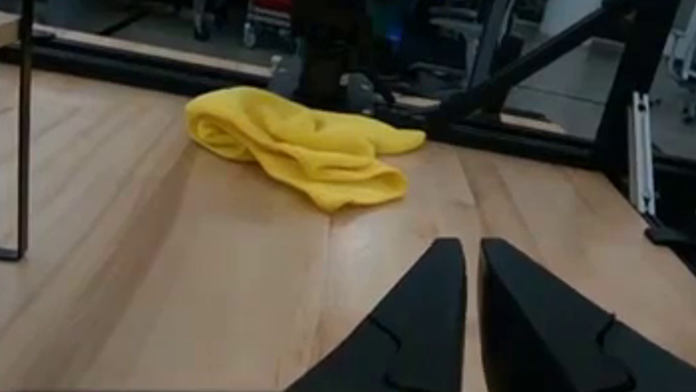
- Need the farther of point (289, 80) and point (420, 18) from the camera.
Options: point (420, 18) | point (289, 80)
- point (420, 18)
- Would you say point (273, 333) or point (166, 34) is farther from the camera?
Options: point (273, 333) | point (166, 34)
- point (166, 34)
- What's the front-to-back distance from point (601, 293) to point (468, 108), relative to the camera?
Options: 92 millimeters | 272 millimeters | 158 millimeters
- 272 millimeters
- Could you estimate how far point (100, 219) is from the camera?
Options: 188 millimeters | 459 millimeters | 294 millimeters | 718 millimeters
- 459 millimeters
